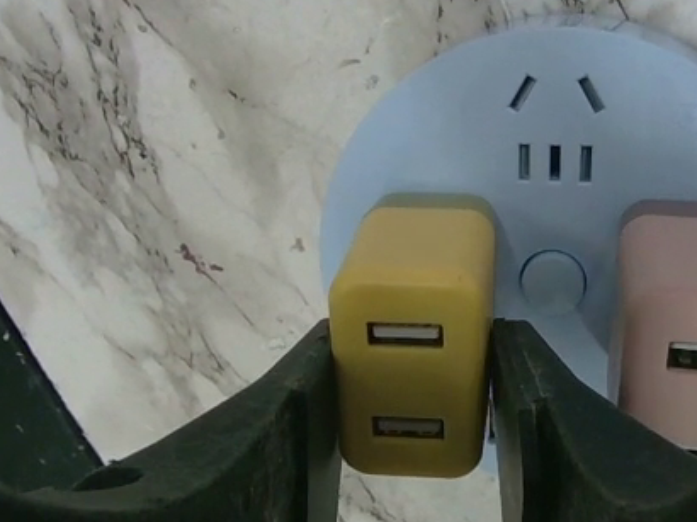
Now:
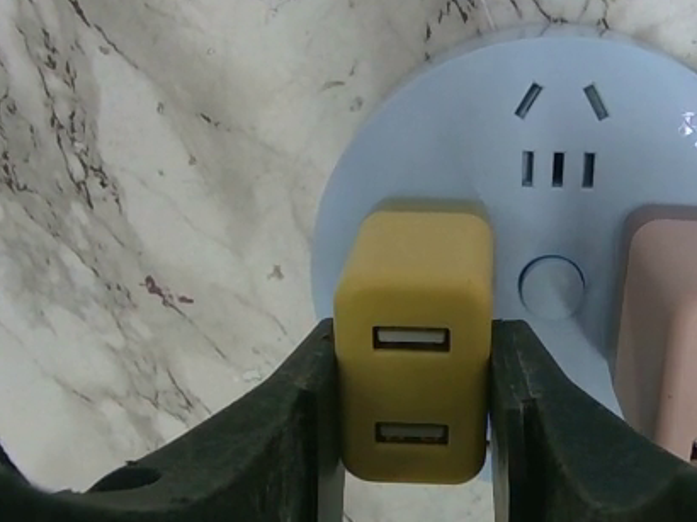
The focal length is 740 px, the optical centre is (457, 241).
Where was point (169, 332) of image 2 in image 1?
[201, 298]
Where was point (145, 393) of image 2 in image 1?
[181, 354]
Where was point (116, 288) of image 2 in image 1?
[155, 253]
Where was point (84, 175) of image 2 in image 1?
[126, 147]
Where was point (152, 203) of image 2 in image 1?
[186, 174]
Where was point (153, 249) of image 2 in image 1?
[188, 218]
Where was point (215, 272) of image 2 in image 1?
[242, 243]
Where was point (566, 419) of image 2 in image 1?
on the gripper
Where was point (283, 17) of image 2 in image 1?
out of view
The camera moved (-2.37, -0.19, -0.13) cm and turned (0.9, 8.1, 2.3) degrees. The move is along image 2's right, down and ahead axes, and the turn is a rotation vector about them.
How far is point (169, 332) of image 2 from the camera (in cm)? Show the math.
Same point in image 1: (201, 298)
Lens distortion: small
Corrected for the turn = (201, 298) rotated by (-0.9, -8.1, -2.3) degrees = (79, 327)
Shift in x = 79 - 169 = -90 px
Pixels from centre = 79 - 457 = -378 px
Depth = (focal length * move right - pixels from centre * move ahead) / shift = (740 * (-2.37) - (-378) * (-0.13)) / (-90) = (-1753.8 - 49.14) / (-90) = -1802.94 / (-90) = 20.0 cm
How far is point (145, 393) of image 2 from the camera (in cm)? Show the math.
Same point in image 1: (181, 354)
Lens distortion: small
Corrected for the turn = (181, 354) rotated by (-0.9, -8.1, -2.3) degrees = (59, 388)
Shift in x = 59 - 145 = -86 px
Pixels from centre = 59 - 457 = -398 px
Depth = (focal length * move right - pixels from centre * move ahead) / shift = (740 * (-2.37) - (-398) * (-0.13)) / (-86) = (-1753.8 - 51.74) / (-86) = -1805.54 / (-86) = 21.0 cm
